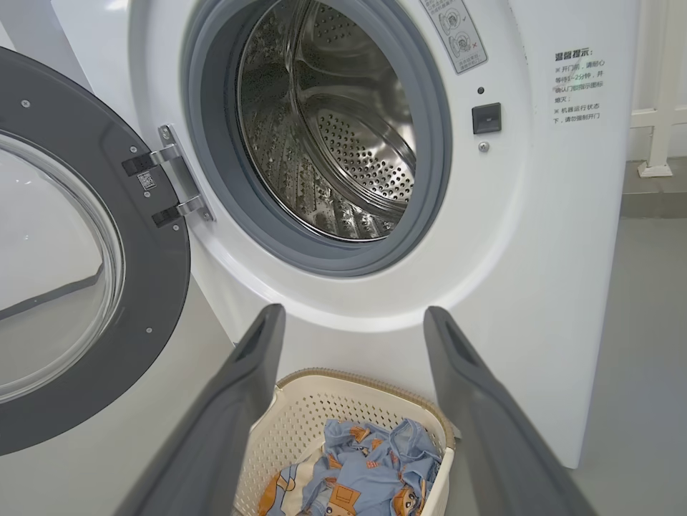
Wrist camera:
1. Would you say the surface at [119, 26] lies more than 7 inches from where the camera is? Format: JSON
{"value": true}
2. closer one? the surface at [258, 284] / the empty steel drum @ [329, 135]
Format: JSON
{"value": "surface at [258, 284]"}
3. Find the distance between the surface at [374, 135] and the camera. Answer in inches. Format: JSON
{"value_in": 26.7}
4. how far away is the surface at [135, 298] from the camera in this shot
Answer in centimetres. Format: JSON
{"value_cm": 45.7}
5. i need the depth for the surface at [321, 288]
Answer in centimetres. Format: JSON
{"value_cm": 49.9}
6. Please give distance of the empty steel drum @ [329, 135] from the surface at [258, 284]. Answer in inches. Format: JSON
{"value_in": 13.4}
